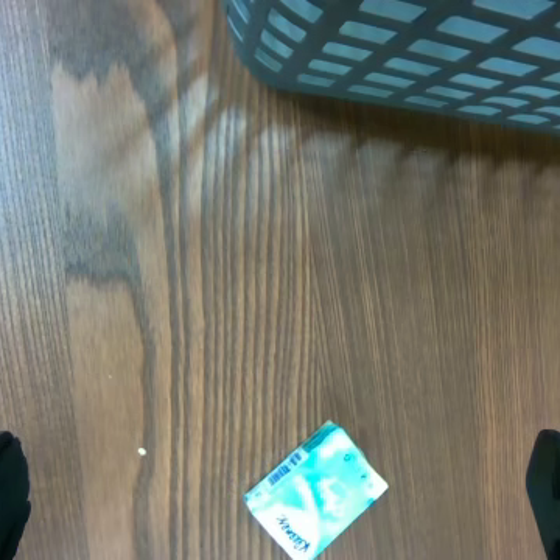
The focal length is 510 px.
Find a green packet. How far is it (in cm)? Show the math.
Pixel: (324, 487)
Opposite edges: (286, 459), (346, 526)
Apparent span = sqrt((346 - 286)^2 + (526 - 459)^2) = 90 px
Actual span ≈ 5.5 cm
Depth = focal length * actual span / apparent span = 510 * 5.5 / 90 = 31.2 cm
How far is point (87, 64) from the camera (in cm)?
29.9
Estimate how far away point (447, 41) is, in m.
0.210
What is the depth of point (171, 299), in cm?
31.1
